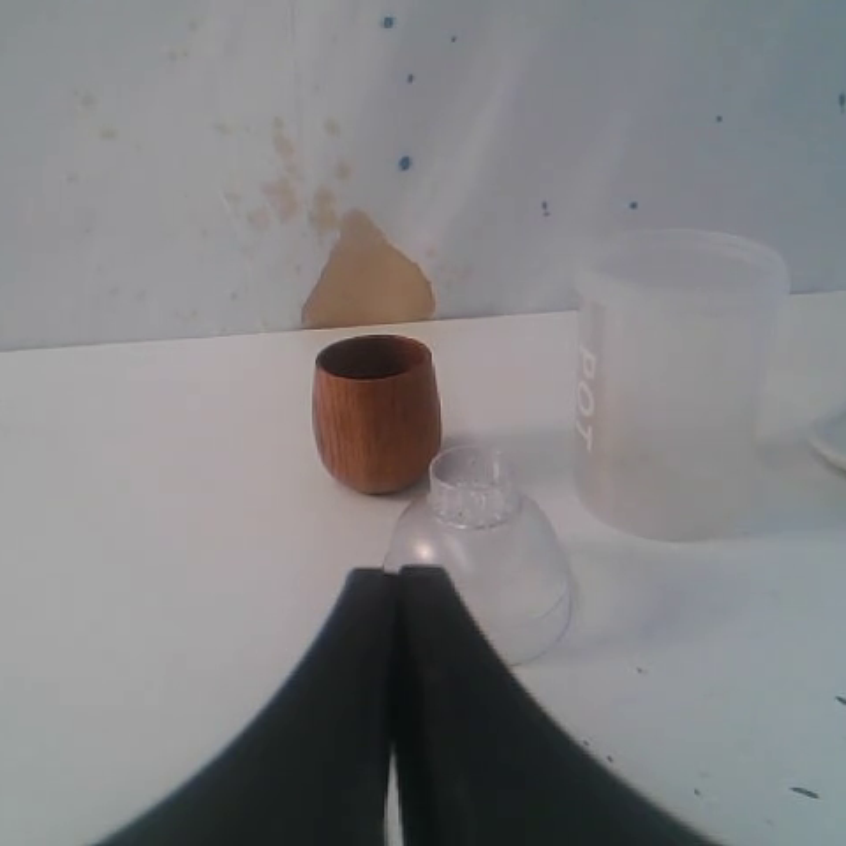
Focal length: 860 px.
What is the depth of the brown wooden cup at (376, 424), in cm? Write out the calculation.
Real size: about 9.5 cm
Endpoints: (376, 335), (376, 492)
Size in the image = 492 - 335 = 157 px
Depth = focal length * real size / size in the image = 860 * 9.5 / 157 = 52.0 cm
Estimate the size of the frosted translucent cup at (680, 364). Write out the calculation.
Real size: about 16.4 cm
Endpoints: (678, 540), (683, 230)
Size in the image = sqrt((683 - 678)^2 + (540 - 230)^2) = 310 px
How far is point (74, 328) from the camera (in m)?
0.746
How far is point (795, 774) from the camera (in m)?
0.322
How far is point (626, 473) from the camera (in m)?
0.450
